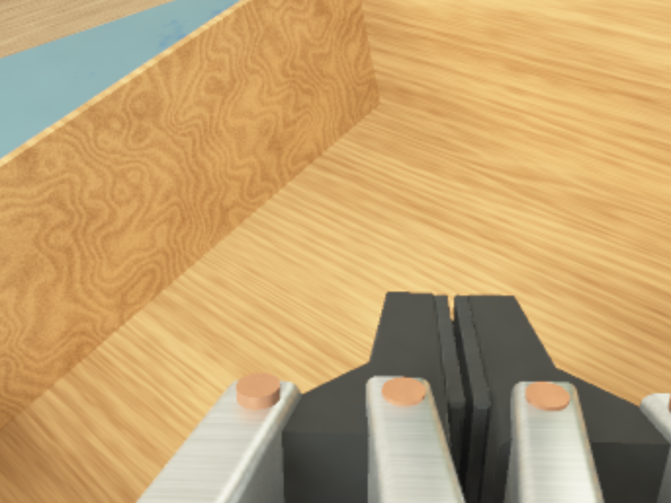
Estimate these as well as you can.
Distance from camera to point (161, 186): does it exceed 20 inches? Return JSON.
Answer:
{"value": false}
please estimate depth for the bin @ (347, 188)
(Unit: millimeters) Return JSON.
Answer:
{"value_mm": 258}
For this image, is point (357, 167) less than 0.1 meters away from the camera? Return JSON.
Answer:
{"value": false}
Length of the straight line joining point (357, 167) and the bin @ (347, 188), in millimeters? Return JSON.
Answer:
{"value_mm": 12}
